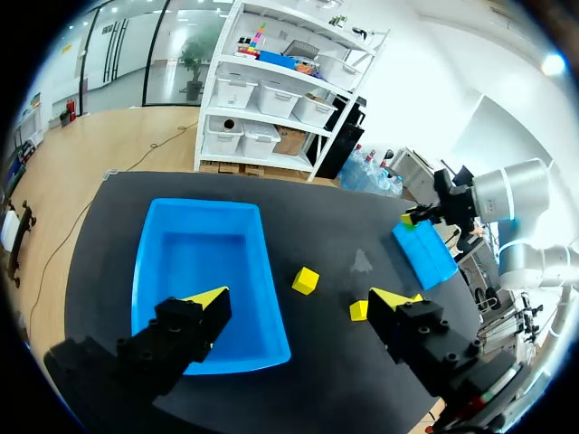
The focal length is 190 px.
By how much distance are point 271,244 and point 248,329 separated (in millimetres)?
159

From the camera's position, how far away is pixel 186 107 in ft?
6.833

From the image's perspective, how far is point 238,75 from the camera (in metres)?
1.185

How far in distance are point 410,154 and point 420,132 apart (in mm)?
437

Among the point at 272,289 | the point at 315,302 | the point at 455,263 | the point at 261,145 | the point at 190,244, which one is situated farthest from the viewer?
the point at 261,145

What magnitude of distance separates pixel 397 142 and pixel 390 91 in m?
0.852

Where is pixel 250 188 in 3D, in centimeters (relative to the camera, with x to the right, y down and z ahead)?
(-10.8, -7.4, 41.7)

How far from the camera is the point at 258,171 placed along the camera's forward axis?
1646 millimetres

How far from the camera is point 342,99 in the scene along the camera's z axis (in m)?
1.484

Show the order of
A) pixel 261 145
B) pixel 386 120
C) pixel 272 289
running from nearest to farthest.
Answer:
pixel 272 289 → pixel 261 145 → pixel 386 120

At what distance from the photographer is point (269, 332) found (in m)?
0.206

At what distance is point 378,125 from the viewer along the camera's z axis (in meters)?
2.165

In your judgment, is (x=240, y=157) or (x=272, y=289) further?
(x=240, y=157)

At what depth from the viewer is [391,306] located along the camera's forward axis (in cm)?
8.3

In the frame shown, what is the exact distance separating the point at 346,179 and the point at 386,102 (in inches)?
48.74

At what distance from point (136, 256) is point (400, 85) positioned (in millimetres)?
2849

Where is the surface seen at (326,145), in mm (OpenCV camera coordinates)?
(256, -699, 1642)

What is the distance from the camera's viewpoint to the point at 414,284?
42.8 cm

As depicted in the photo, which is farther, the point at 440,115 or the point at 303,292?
the point at 440,115

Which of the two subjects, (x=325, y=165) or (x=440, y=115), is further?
(x=440, y=115)

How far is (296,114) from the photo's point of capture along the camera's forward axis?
4.687ft

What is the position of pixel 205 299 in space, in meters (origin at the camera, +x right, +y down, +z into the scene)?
(-0.050, 0.042, 0.087)

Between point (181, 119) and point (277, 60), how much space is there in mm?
1585
